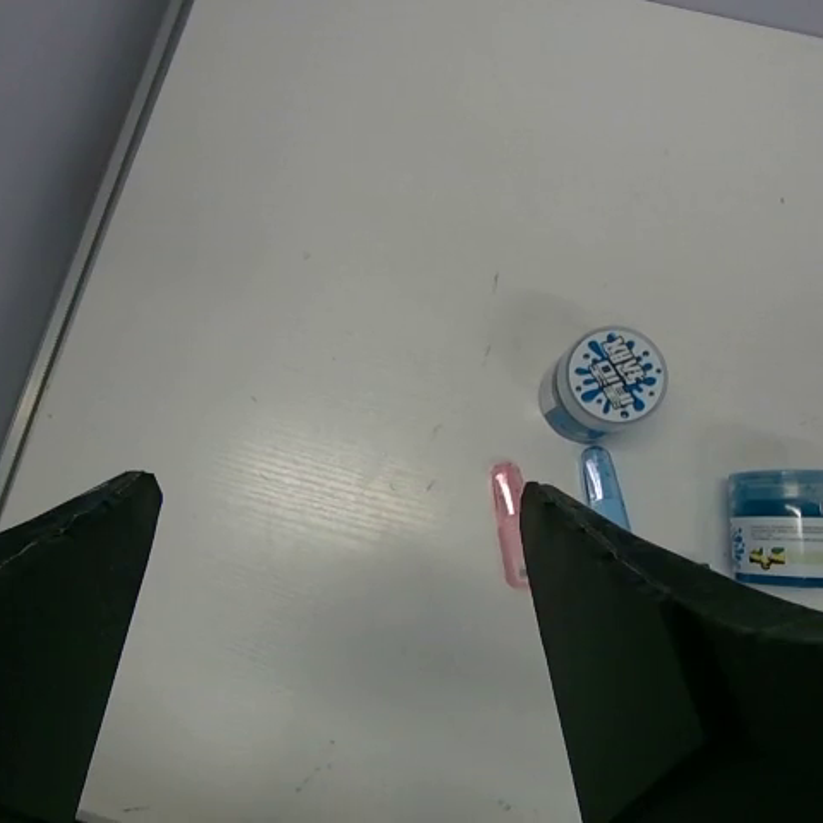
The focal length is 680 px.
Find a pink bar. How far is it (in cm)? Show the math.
Location: (508, 480)
Opposite edges: (505, 462), (519, 586)
Size in the image = sqrt((519 - 505)^2 + (586 - 462)^2) = 125 px
Actual size ≈ 8.4 cm
Depth = focal length * actual size / size in the image = 680 * 8.4 / 125 = 45.7 cm
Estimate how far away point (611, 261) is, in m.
0.498
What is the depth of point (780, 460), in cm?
46.6
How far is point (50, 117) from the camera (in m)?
0.509
